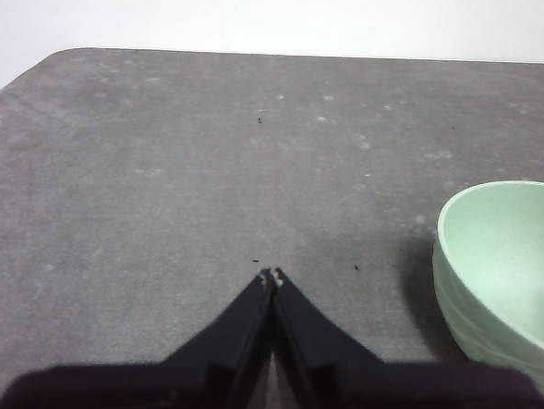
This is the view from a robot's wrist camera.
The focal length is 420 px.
[request] Can you tell if the spot at pixel column 61, row 9 is closer to the camera than the spot at pixel column 383, row 187?
[reply] no
[request] Of the two, the spot at pixel column 406, row 261 and the spot at pixel column 93, row 299, which is closest to the camera?
[reply] the spot at pixel column 93, row 299
[request] does the camera sit more than 360 millimeters from the spot at pixel column 87, row 91
[reply] yes
[request] i need the depth for the spot at pixel column 382, row 37
[millimeters]
[reply] 749 millimeters
[request] I'd like the distance from the camera to the spot at pixel column 137, row 326. [millimeters]
[reply] 257 millimeters
